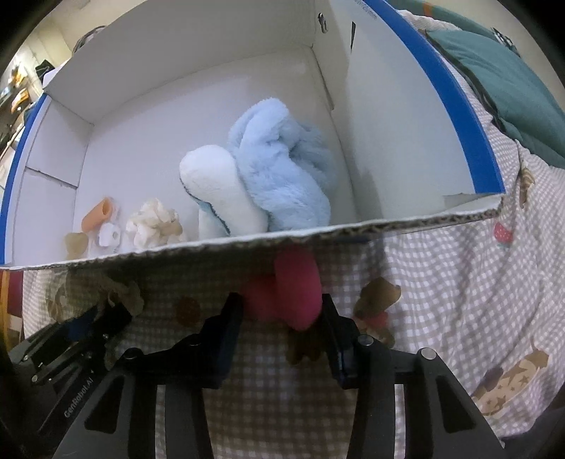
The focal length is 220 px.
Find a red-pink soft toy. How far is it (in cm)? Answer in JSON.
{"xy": [289, 297], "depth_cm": 10.1}
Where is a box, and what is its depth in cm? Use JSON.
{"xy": [161, 85], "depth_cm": 18.4}
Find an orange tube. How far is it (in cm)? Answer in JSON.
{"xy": [101, 212], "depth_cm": 15.7}
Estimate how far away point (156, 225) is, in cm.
13.2
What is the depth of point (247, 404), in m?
0.10
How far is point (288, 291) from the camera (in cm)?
10.1
